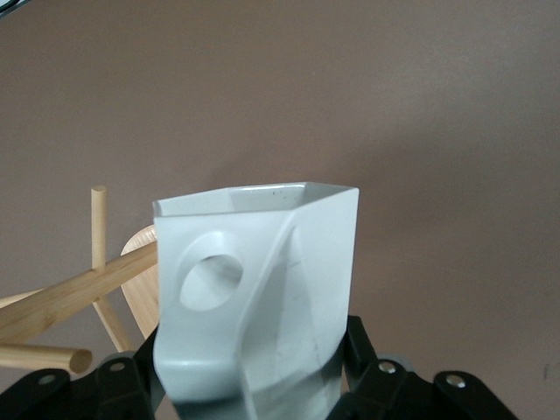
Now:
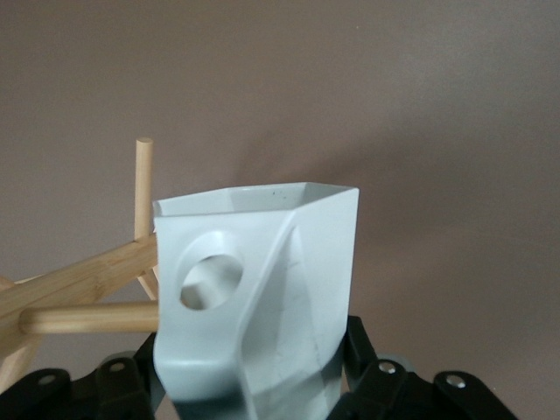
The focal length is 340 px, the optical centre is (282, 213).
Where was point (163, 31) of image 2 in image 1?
[137, 69]
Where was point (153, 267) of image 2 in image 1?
[108, 292]
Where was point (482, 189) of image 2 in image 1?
[423, 224]
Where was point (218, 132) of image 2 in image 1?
[184, 163]
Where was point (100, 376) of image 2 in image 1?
on the gripper
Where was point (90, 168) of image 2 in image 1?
[66, 190]
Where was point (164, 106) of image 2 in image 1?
[135, 137]
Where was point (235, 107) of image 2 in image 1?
[201, 140]
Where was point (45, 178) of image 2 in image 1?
[25, 198]
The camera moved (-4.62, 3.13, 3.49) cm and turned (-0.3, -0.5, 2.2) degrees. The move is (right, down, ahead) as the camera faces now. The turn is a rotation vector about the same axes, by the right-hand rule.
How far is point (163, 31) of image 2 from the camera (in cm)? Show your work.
In image 1: (137, 69)
Lens distortion: small
Without the rotation = (137, 69) rotated by (0.3, 0.5, -2.2) degrees = (135, 73)
Disparity in y = 73 - 31 = 42 px
Pixels from centre = 73 - 213 = -140 px
Depth = (focal length × move down - pixels from centre × move ahead) / disparity = (340 × 3.13 - (-140) × 3.49) / 42 = (1064.2 - (-488.6)) / 42 = 1552.8 / 42 = 37.0 cm
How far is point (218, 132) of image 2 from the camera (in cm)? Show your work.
In image 1: (184, 163)
Lens distortion: small
Without the rotation = (184, 163) rotated by (0.3, 0.5, -2.2) degrees = (185, 165)
Disparity in x = 185 - 218 = -33 px
Pixels from centre = 185 - 282 = -97 px
Depth = (focal length × move right - pixels from centre × move ahead) / disparity = (340 × (-4.62) - (-97) × 3.49) / (-33) = (-1570.8 - (-338.53)) / (-33) = -1232.27 / (-33) = 37.3 cm
